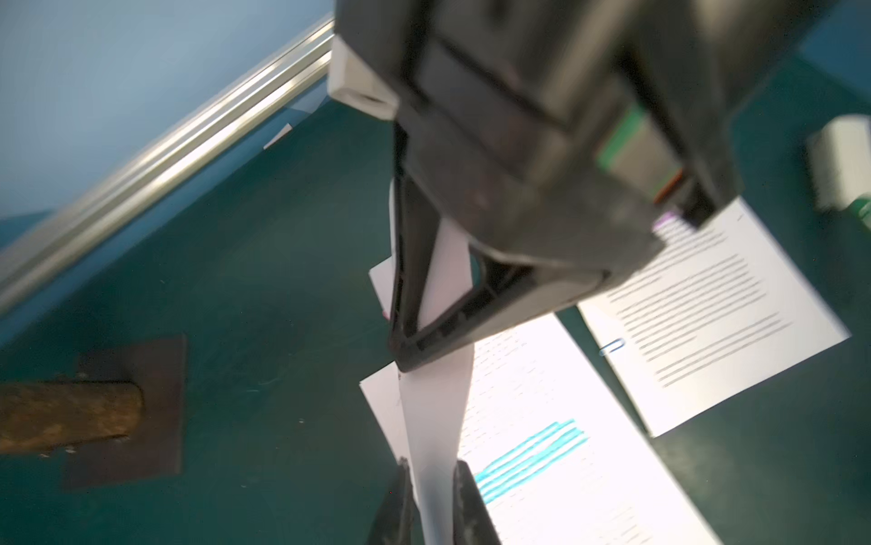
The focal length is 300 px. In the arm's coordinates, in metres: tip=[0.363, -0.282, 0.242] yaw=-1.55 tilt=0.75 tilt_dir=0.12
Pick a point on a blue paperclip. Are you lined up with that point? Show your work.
Blue paperclip: pixel (609, 347)
Going straight down, the gripper lands at: (450, 414)
Error right in the picture ≈ 0.165 m
Error up in the picture ≈ 0.062 m
Picture right, in the arm's axes = (cos(yaw), sin(yaw)) = (cos(-1.55), sin(-1.55)) = (0.021, -1.000)
Picture up, in the arm's axes = (-sin(yaw), cos(yaw)) = (1.000, 0.021)
Move = error right × picture right + error up × picture up = 0.165 × (0.021, -1.000) + 0.062 × (1.000, 0.021) = (0.065, -0.164) m
Target = tip + move = (0.363, -0.282) + (0.065, -0.164) = (0.428, -0.446) m
Length of the move = √(0.065² + (-0.164)²) = 0.176 m
Lined up (within 0.02 m)? 0.176 ≥ 0.02, so no
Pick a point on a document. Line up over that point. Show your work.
Document: pixel (718, 316)
Going straight down, the gripper lands at: (450, 414)
Error right in the picture ≈ 0.275 m
Error up in the picture ≈ 0.089 m
Picture right, in the arm's axes = (cos(yaw), sin(yaw)) = (cos(-1.55), sin(-1.55)) = (0.021, -1.000)
Picture up, in the arm's axes = (-sin(yaw), cos(yaw)) = (1.000, 0.021)
Move = error right × picture right + error up × picture up = 0.275 × (0.021, -1.000) + 0.089 × (1.000, 0.021) = (0.095, -0.273) m
Target = tip + move = (0.363, -0.282) + (0.095, -0.273) = (0.458, -0.555) m
Length of the move = √(0.095² + (-0.273)²) = 0.289 m
Lined up already (within 0.02 m)? 0.289 ≥ 0.02, so no
